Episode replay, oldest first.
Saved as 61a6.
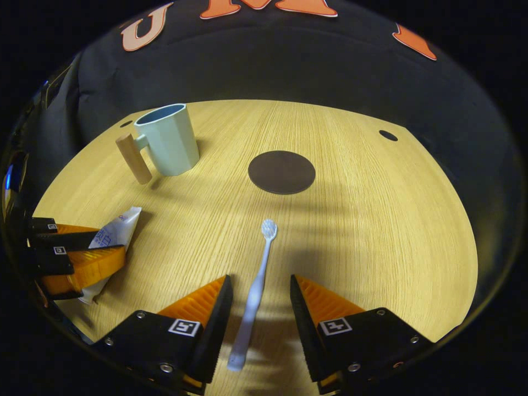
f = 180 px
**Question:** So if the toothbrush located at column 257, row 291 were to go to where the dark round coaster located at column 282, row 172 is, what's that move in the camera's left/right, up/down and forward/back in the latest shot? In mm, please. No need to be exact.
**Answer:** 34 mm to the right, 132 mm up, 102 mm forward

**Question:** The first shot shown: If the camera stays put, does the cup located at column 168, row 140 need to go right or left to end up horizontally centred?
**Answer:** right

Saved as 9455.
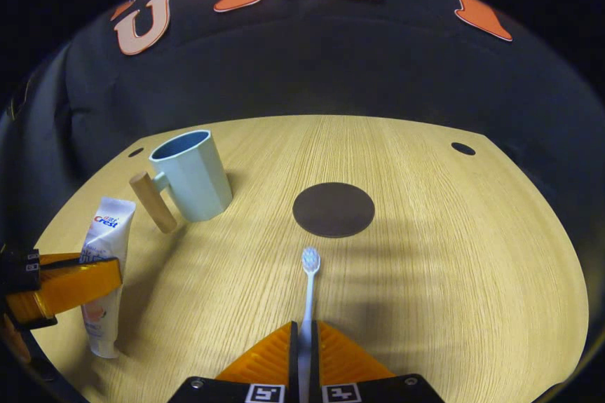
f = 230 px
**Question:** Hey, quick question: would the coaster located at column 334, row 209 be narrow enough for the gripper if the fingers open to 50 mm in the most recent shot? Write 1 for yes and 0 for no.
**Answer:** 0

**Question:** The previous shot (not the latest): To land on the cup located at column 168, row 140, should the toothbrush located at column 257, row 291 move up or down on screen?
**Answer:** up

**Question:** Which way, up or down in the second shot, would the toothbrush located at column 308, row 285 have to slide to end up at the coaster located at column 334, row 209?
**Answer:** up

